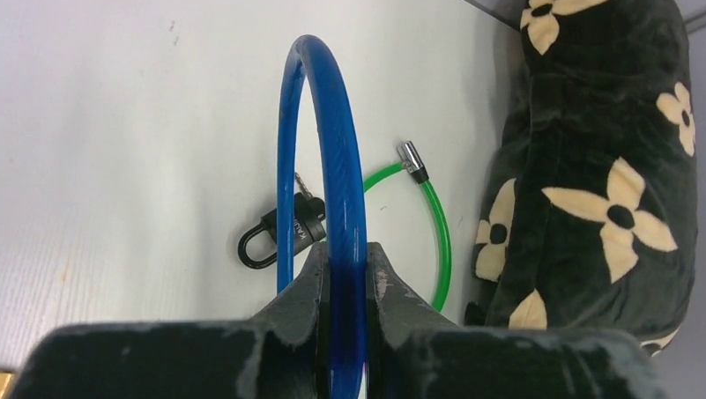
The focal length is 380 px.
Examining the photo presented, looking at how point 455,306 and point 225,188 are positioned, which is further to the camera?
point 455,306

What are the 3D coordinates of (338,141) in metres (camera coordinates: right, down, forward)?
(-0.004, -0.018, 0.120)

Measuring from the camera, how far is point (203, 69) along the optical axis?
40.0 centimetres

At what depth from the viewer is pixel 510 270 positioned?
44.8 cm

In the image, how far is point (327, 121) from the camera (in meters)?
0.122

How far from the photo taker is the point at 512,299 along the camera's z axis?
0.442 metres

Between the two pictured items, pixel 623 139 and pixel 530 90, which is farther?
pixel 530 90

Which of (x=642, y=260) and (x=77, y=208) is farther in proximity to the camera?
(x=642, y=260)

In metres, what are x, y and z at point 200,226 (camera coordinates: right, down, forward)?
(-0.148, 0.027, 0.370)

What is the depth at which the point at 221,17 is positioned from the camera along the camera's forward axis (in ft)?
1.385

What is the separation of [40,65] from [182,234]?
18.7 cm

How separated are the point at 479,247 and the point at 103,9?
515 mm

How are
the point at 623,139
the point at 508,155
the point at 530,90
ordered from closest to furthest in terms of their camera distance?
the point at 623,139 → the point at 530,90 → the point at 508,155

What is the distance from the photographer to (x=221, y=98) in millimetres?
405

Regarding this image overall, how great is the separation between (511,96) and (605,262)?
353 mm

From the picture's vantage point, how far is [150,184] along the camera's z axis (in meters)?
0.354

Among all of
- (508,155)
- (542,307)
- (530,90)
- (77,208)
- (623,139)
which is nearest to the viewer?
(77,208)

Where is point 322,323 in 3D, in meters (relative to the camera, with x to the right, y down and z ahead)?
(-0.007, 0.028, 0.086)

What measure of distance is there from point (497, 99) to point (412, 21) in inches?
7.89

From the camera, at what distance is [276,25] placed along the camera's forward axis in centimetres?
45.5

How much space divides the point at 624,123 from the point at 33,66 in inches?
25.08

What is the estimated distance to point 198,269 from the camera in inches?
14.26
